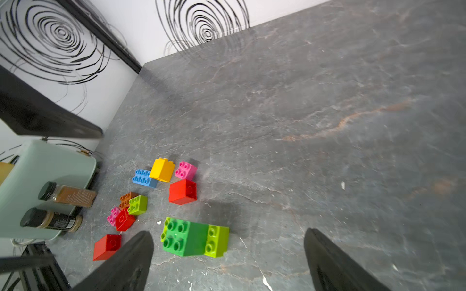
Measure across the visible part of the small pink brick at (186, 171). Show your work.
Physical size: about 3.6 cm
Edges: (178, 167), (193, 175)
Size in the image = sqrt((193 - 178)^2 + (175 - 167)^2) = 17 px
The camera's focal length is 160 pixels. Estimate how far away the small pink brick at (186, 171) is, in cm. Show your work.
Distance = focal length * physical size / size in the image = 160 * 3.6 / 17 = 33.9 cm
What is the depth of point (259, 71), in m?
0.370
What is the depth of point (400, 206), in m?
0.177
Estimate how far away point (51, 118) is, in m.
0.128
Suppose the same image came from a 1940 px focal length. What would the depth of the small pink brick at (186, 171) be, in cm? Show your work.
Distance = focal length * physical size / size in the image = 1940 * 3.6 / 17 = 410.8 cm
